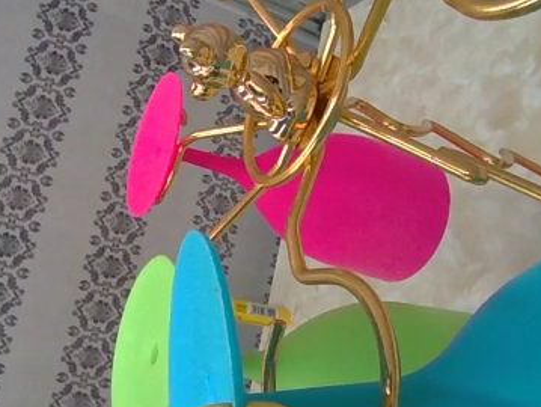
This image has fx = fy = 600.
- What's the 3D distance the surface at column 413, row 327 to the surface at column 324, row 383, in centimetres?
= 4.9
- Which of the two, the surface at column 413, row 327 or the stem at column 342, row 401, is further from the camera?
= surface at column 413, row 327
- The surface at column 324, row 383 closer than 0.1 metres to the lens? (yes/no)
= no
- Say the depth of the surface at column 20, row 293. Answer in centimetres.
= 72.0
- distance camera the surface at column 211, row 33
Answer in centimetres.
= 19.1
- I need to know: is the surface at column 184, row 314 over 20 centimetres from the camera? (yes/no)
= no
